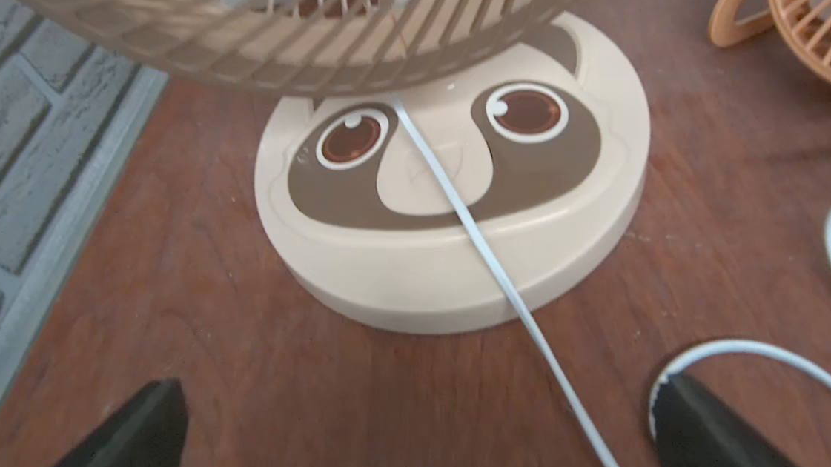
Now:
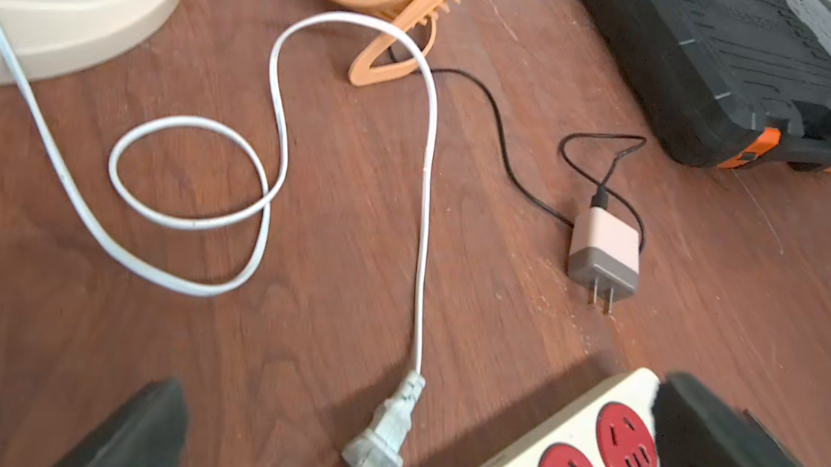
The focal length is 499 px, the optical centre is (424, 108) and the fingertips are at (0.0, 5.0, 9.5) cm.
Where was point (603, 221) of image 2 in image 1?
out of view
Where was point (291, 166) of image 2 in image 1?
out of view
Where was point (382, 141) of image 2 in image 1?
out of view
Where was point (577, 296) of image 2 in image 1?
out of view
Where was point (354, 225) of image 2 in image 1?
out of view
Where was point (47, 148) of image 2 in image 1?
[574, 409]
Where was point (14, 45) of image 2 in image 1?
[514, 279]
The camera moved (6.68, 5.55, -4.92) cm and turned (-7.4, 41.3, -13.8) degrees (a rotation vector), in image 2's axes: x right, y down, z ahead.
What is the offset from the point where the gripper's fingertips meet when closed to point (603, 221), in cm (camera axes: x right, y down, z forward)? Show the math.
In image 1: out of view, so can't triangulate
Depth ≈ 32.9 cm
Right of the camera ≈ 11.8 cm
Down from the camera ≈ 7.0 cm
Offset = (right, down, depth) - fingertips = (11.8, 7.0, 32.9) - (0.0, 5.0, 9.5) = (11.8, 2.0, 23.4) cm
Is that point where the fingertips would close? no
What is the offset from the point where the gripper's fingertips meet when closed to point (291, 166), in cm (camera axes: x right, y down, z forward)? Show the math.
In image 1: out of view, so can't triangulate
Depth ≈ 27.6 cm
Right of the camera ≈ -7.3 cm
Down from the camera ≈ 3.0 cm
Offset = (right, down, depth) - fingertips = (-7.3, 3.0, 27.6) - (0.0, 5.0, 9.5) = (-7.3, -2.0, 18.1) cm
Is that point where the fingertips would close? no
